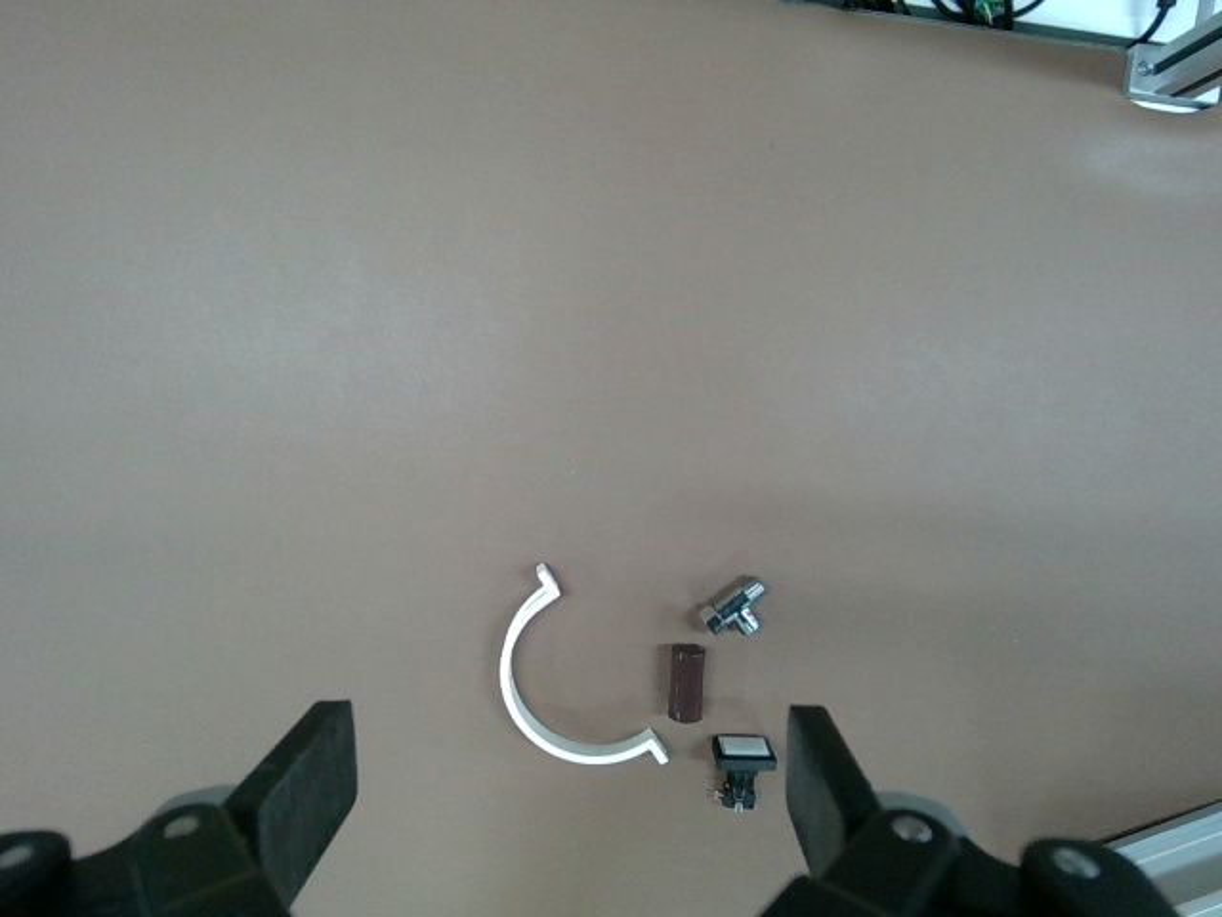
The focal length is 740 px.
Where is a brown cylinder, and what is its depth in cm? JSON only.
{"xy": [684, 654], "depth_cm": 62.3}
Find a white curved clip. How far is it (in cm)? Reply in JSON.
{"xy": [642, 744], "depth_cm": 63.1}
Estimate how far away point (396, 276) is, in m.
0.609
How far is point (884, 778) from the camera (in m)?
0.667
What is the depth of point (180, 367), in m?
0.604
